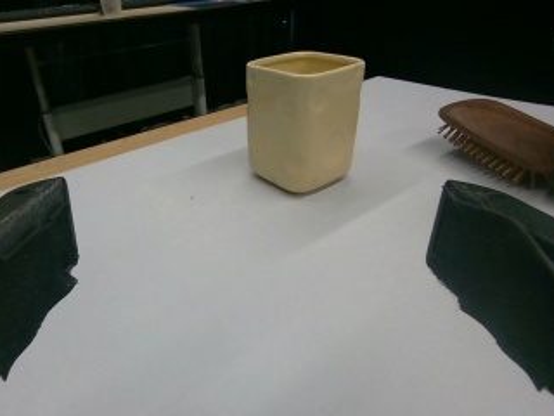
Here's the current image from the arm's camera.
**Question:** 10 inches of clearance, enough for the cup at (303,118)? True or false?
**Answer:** True.

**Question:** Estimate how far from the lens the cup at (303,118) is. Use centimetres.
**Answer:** Roughly 30.5 centimetres.

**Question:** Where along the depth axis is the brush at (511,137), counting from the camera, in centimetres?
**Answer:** Roughly 34.9 centimetres.

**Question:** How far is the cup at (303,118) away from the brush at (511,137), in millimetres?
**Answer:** Roughly 209 millimetres.

